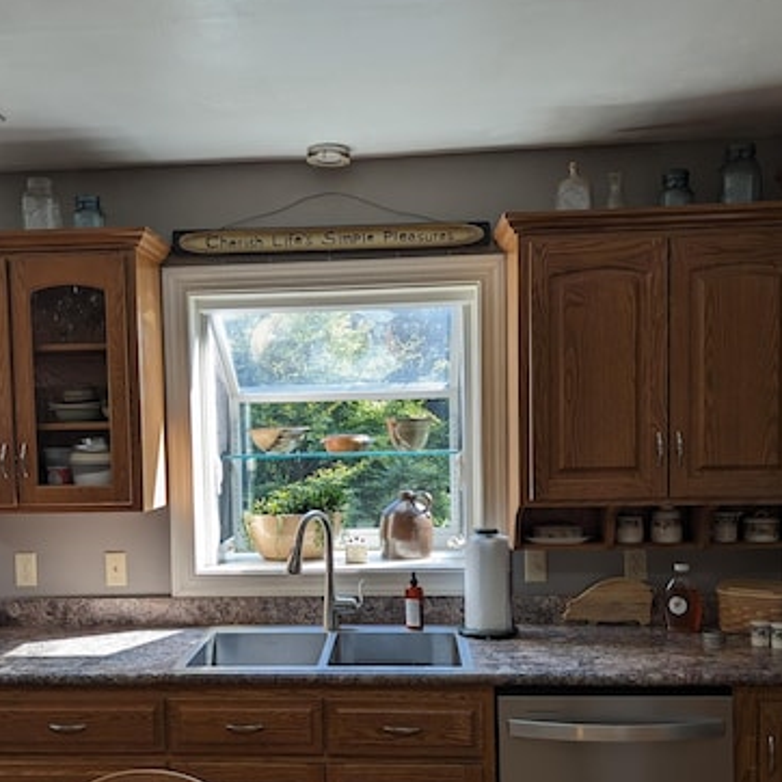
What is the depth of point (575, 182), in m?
2.80
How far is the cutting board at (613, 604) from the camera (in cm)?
296.3
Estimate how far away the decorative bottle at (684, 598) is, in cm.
287.5
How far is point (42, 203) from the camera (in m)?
2.93
